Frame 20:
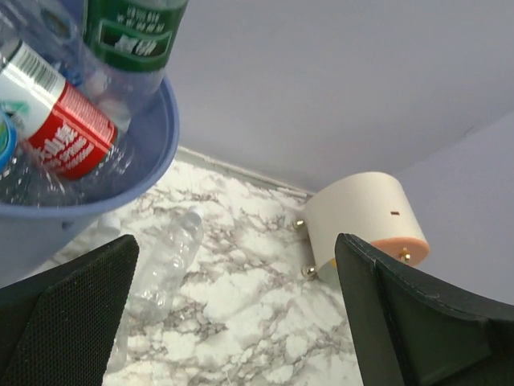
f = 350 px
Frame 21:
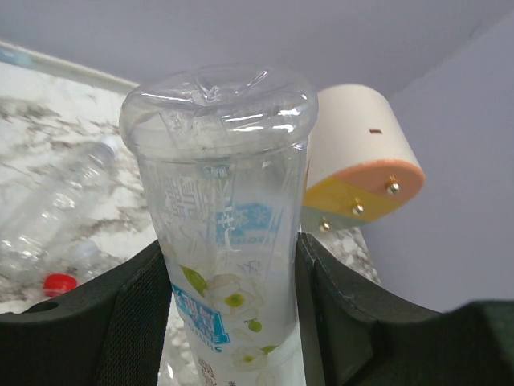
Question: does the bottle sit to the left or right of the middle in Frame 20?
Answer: Left.

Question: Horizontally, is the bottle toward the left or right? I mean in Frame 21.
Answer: Left.

